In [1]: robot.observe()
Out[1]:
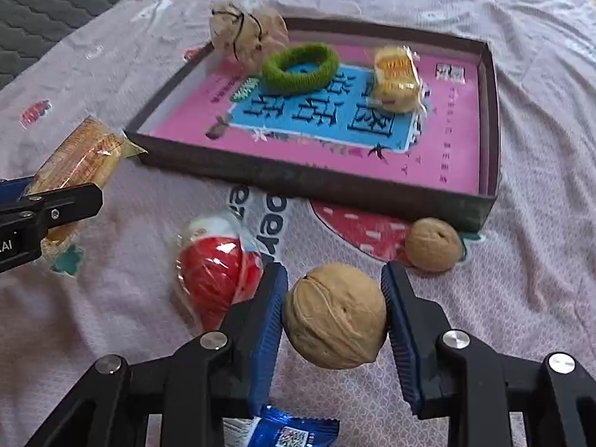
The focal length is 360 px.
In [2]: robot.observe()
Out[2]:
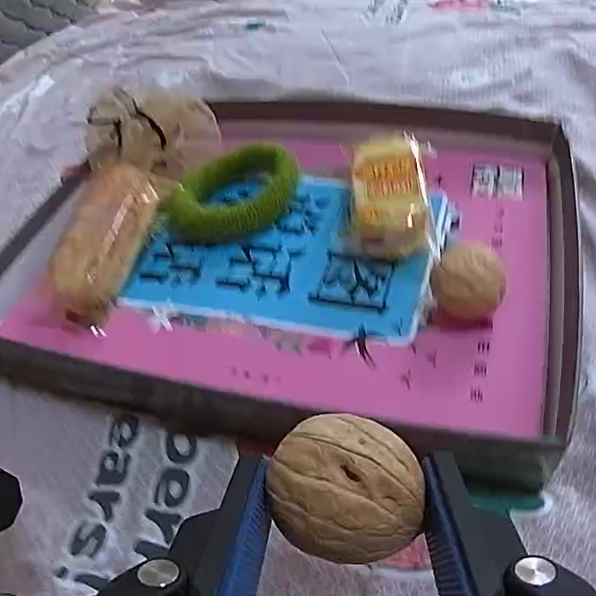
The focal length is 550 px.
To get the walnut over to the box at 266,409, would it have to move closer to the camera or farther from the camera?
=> farther
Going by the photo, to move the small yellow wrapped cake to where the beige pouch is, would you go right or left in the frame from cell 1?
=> left
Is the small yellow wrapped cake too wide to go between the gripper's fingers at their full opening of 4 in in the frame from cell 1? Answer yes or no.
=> no
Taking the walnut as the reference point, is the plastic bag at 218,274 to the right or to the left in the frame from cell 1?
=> left
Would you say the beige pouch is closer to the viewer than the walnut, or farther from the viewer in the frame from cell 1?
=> farther
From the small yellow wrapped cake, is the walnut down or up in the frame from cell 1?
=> down
